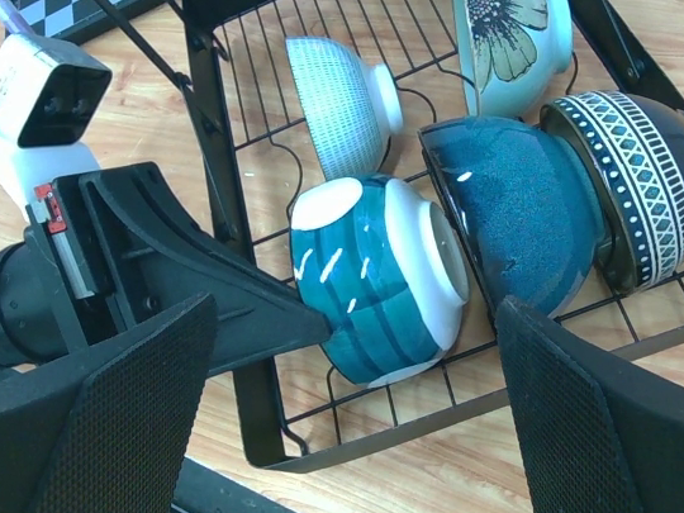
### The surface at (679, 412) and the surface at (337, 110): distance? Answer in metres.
~0.274 m

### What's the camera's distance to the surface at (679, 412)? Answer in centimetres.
~6.9 cm

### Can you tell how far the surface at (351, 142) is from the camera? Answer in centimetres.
~32.5 cm

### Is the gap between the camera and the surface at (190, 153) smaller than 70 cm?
yes

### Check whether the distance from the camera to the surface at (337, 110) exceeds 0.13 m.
yes

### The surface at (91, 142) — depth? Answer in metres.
~0.534 m

